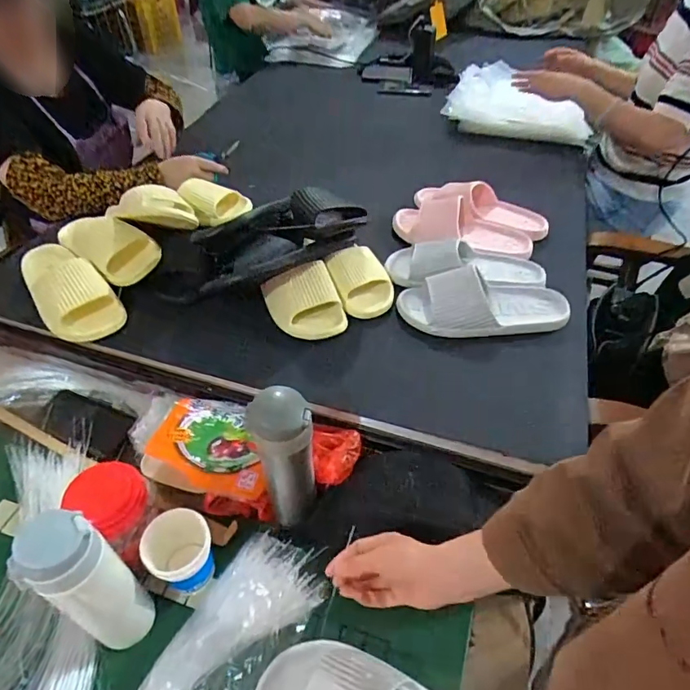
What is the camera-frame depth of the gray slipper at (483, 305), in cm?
79.0
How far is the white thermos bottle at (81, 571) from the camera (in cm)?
48.5
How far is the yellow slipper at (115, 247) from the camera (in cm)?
83.8
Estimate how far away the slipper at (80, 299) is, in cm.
80.1
